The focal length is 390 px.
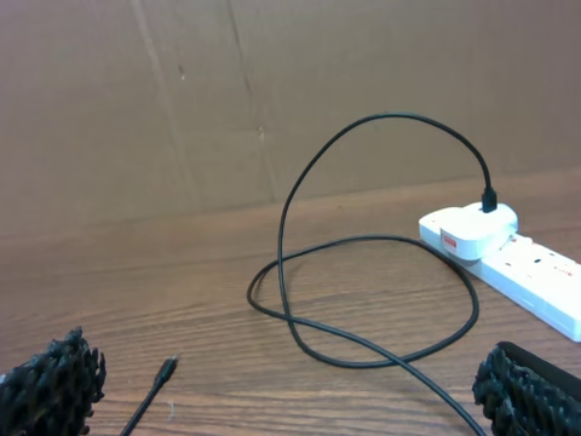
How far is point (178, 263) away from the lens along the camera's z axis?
0.543m

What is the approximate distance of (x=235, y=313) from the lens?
41.8cm

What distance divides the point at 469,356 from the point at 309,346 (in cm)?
13.2

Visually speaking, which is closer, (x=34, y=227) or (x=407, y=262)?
(x=407, y=262)

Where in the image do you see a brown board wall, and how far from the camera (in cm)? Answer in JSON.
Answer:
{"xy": [280, 97], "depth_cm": 59.0}

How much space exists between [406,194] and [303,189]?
0.165m

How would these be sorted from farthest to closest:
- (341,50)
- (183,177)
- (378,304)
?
(183,177)
(341,50)
(378,304)

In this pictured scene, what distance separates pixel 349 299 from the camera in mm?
398

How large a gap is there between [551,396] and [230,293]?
39.9cm

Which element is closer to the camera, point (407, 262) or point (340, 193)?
point (407, 262)

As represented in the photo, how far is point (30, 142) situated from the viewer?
697 millimetres

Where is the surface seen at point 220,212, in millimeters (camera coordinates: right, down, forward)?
(-118, -9, 674)

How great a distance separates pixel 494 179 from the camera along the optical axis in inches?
22.35

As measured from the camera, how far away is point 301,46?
1.820 feet

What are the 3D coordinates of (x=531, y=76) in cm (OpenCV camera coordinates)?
(32.8, -19.1, 52.1)

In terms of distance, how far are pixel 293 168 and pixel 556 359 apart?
439 millimetres

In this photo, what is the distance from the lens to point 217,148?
2.107ft

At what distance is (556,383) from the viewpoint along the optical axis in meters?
0.072
